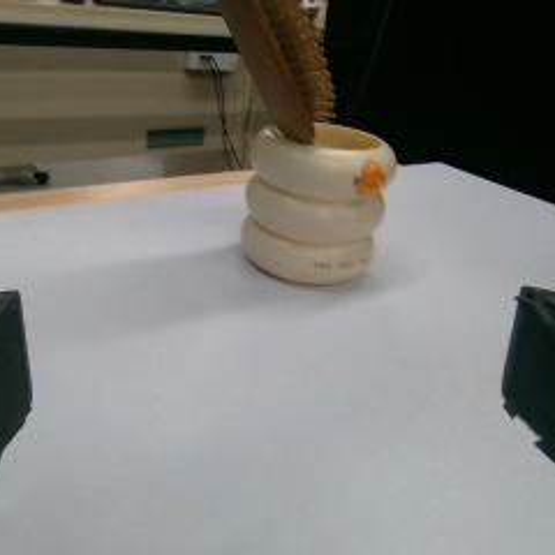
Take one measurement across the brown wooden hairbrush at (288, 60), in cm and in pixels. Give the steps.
Real size ≈ 4.3 cm
Endpoints: (252, 78), (319, 46)
Size in pixels = sqrt((319 - 252)^2 + (78 - 46)^2) = 74 px
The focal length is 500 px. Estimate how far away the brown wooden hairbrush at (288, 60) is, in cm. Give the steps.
Distance = focal length * real size / size in pixels = 500 * 4.3 / 74 = 29.1 cm
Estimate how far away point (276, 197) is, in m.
0.346
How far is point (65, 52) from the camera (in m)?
1.353
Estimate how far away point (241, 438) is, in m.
0.235
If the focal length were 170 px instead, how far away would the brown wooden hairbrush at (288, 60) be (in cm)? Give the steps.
Distance = focal length * real size / size in pixels = 170 * 4.3 / 74 = 9.9 cm
